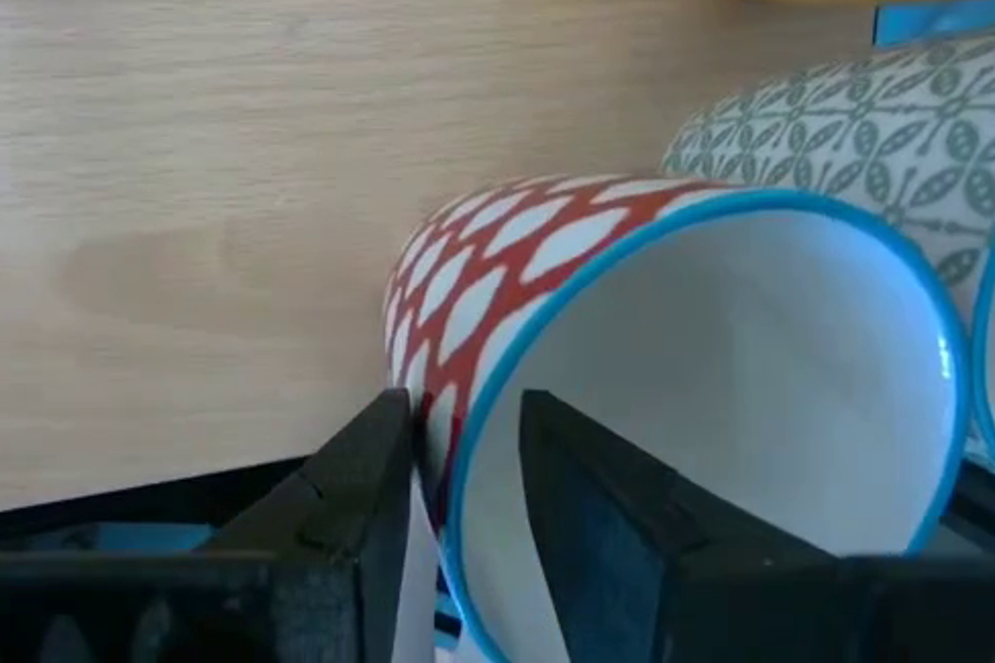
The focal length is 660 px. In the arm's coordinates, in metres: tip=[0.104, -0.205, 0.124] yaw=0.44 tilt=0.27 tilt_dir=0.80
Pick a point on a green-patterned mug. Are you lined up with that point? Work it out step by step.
Green-patterned mug: pixel (892, 133)
Where the gripper would land: (370, 297)
Error right in the picture ≈ 0.081 m
Error up in the picture ≈ 0.046 m
Picture right, in the arm's axes = (cos(yaw), sin(yaw)) = (cos(0.44), sin(0.44)) = (0.905, 0.426)
Picture up, in the arm's axes = (-sin(yaw), cos(yaw)) = (-0.426, 0.905)
Move = error right × picture right + error up × picture up = 0.081 × (0.905, 0.426) + 0.046 × (-0.426, 0.905) = (0.054, 0.076) m
New position = tip + move = (0.104, -0.205) + (0.054, 0.076) = (0.158, -0.129) m
Distance to move = √(0.054² + 0.076²) = 0.093 m
Lined up (within 0.02 m)? 0.093 ≥ 0.02, so no
